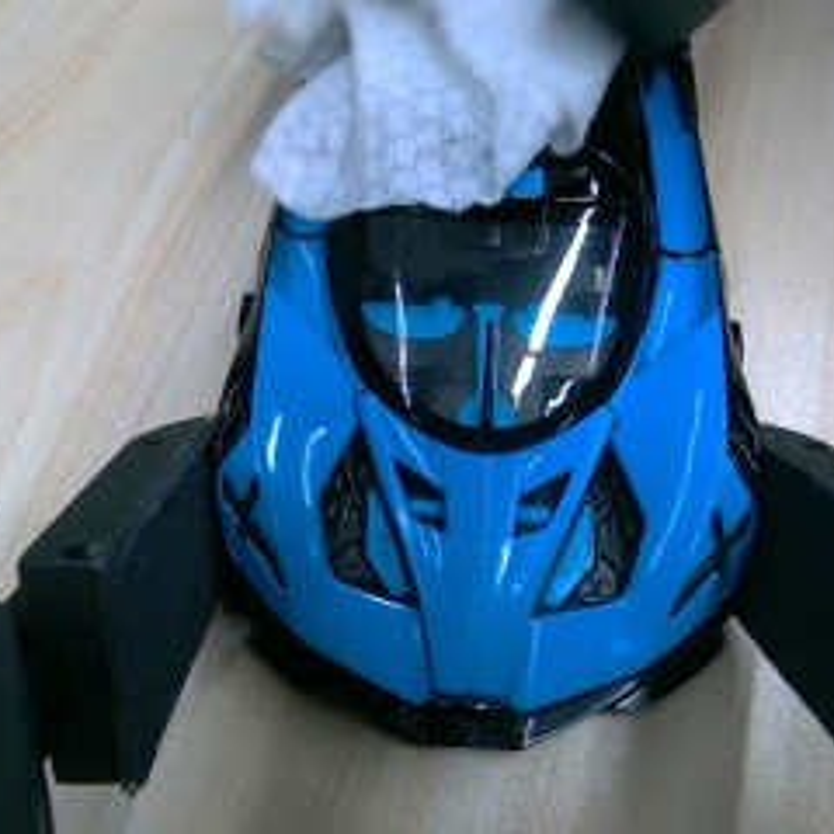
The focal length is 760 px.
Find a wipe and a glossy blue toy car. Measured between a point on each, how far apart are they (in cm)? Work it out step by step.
Wipe: at (456, 85), depth: about 7.3 cm
Glossy blue toy car: at (488, 443), depth: about 7.7 cm
Gap across the image: about 3.5 cm
Depth gap = 7.7 - 7.3 = 0.4 cm
Distance = sqrt(gap across the image^2 + depth gap^2) = sqrt(3.5^2 + 0.4^2) = 3.5 cm
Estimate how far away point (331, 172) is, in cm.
7.9
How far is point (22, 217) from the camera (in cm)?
13.7
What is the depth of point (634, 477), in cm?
7.6
